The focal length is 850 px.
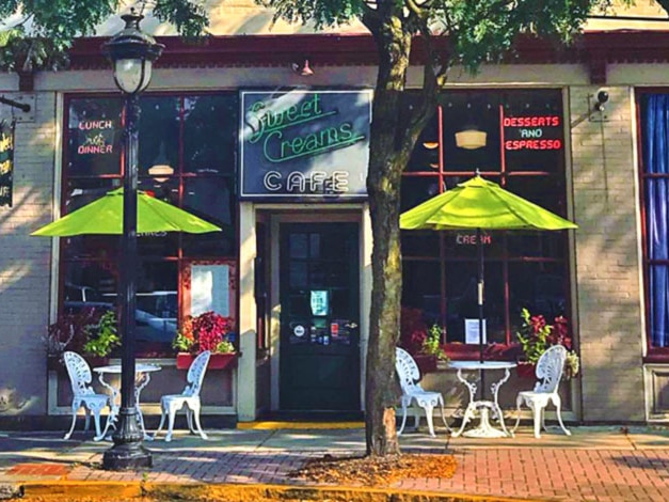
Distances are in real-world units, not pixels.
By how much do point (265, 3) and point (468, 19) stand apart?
11.0 ft

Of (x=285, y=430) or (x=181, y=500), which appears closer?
(x=181, y=500)

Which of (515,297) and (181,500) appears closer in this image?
(181,500)

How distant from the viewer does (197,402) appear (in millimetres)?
10397

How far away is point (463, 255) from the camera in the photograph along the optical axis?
11.4 metres

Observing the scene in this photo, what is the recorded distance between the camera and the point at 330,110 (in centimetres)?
1143

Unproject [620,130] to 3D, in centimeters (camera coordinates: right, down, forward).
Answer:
(380, -159, 1132)

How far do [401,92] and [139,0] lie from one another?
142 inches

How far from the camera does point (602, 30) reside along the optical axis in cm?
1127

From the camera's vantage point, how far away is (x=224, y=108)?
11.7 meters

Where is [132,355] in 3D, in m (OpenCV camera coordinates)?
(-2.10, 1.08, 8.78)

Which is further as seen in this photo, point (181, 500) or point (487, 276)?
point (487, 276)

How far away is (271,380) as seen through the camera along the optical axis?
39.4 ft

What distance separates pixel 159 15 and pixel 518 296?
5.80 metres

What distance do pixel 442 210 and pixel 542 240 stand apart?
6.91 ft

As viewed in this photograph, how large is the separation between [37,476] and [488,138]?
706 centimetres

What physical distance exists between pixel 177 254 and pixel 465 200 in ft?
13.1

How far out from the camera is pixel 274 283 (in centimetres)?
1213

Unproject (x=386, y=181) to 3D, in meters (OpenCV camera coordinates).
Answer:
(0.52, -0.69, 8.42)

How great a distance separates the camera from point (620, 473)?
825 centimetres

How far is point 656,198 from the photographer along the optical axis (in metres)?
11.4
